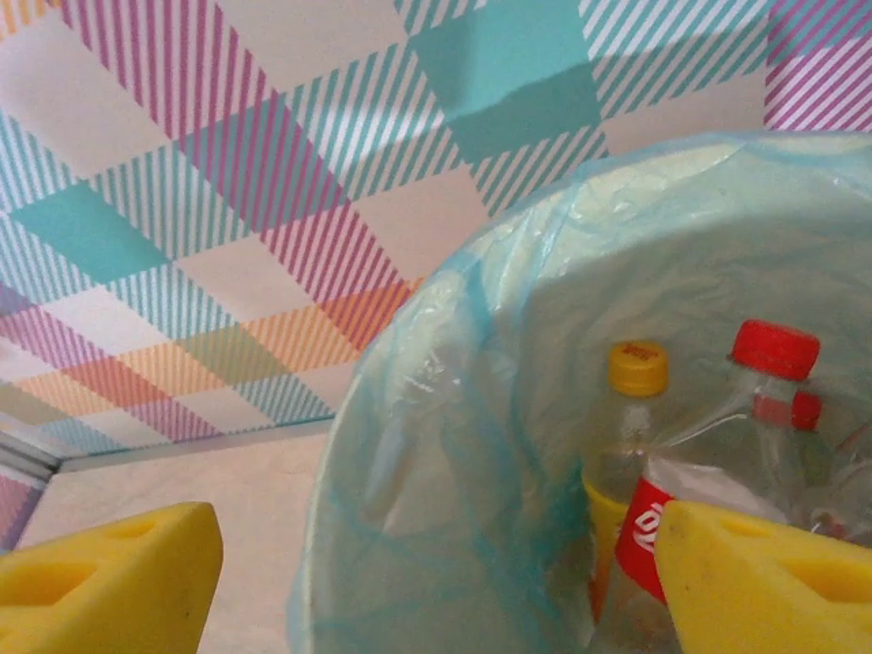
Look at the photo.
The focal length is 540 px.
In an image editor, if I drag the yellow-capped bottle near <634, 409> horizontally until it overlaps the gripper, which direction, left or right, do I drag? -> left
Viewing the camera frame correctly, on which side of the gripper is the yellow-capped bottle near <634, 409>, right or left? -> right
